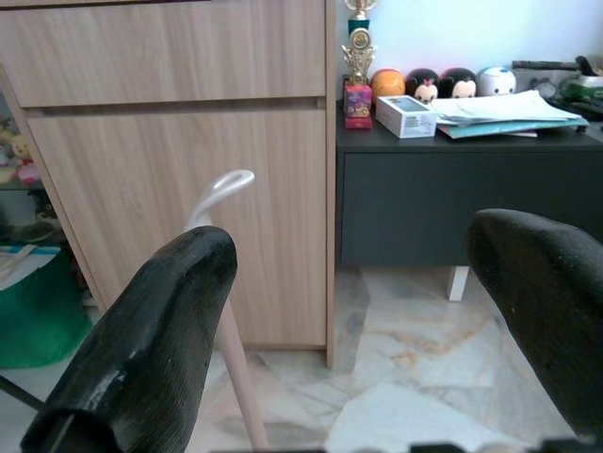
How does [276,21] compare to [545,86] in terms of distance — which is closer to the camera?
[276,21]

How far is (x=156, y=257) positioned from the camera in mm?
78

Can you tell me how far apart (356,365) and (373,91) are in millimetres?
737

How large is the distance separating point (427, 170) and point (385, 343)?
49.2 centimetres

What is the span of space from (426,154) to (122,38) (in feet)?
2.040

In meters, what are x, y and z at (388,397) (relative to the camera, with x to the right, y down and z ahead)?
(0.208, 0.423, 0.919)

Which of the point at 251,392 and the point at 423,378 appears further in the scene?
the point at 423,378

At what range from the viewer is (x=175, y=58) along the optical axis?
60.5 cm

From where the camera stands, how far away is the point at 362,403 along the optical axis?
0.907m

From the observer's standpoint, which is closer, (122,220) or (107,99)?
(107,99)

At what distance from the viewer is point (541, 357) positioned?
76 millimetres

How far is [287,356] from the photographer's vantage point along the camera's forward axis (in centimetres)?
102.8

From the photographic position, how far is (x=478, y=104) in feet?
3.226

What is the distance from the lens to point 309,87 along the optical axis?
62.2 cm

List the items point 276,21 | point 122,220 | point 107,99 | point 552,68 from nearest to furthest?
point 276,21 → point 107,99 → point 122,220 → point 552,68

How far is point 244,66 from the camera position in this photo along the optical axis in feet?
1.995

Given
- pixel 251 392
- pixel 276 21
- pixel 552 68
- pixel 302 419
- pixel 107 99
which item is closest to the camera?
pixel 251 392

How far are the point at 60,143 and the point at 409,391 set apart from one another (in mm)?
923

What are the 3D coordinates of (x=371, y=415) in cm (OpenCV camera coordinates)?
(16.1, 44.8, 88.2)

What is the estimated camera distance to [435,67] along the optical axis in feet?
3.649

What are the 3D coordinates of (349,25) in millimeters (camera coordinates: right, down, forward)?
(126, -523, 1023)

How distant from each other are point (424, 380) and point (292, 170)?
2.090 feet

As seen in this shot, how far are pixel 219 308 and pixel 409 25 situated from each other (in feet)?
3.805
